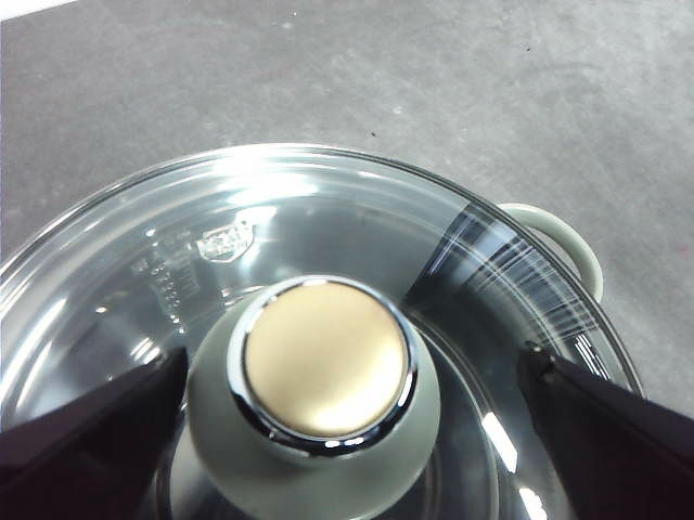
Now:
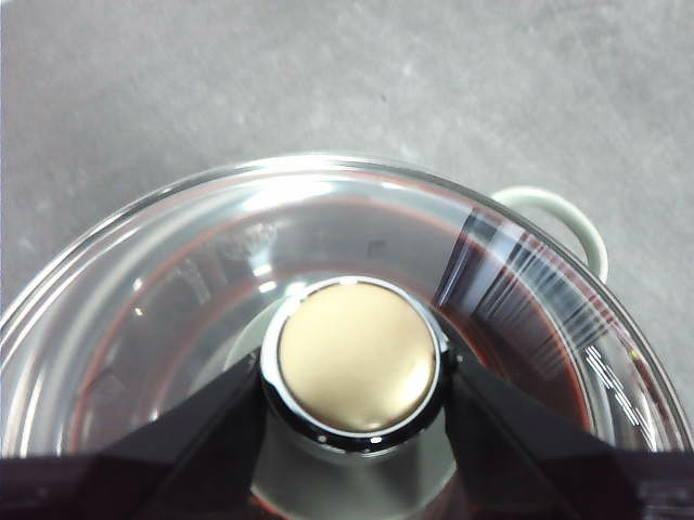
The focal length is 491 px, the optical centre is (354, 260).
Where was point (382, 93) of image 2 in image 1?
[372, 130]
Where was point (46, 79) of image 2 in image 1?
[33, 94]
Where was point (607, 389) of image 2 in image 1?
moved
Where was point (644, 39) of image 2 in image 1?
[625, 98]
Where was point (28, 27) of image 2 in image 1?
[22, 46]
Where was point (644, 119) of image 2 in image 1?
[627, 170]
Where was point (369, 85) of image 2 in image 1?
[359, 121]
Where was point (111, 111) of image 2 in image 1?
[96, 127]
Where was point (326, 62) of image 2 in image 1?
[318, 98]
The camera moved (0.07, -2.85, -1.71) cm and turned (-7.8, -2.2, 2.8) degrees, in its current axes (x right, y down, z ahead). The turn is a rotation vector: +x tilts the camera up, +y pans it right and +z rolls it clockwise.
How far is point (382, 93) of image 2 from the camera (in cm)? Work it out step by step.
In image 1: (372, 130)
Lens distortion: small
Without the rotation = (372, 130) rotated by (7.8, 2.2, -2.8) degrees = (384, 54)
Parallax in y = 54 - 93 = -39 px
Pixels from centre = 54 - 260 = -206 px
Depth = (focal length * move down - pixels from centre * move ahead) / parallax = (491 * (-2.85) - (-206) * (-1.71)) / (-39) = (-1399.35 - 352.26) / (-39) = -1751.61 / (-39) = 44.9 cm
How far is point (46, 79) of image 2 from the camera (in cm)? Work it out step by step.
In image 1: (33, 94)
Lens distortion: small
Without the rotation = (33, 94) rotated by (7.8, 2.2, -2.8) degrees = (33, 37)
Parallax in y = 37 - 79 = -42 px
Pixels from centre = 37 - 260 = -223 px
Depth = (focal length * move down - pixels from centre * move ahead) / parallax = (491 * (-2.85) - (-223) * (-1.71)) / (-42) = (-1399.35 - 381.33) / (-42) = -1780.68 / (-42) = 42.4 cm
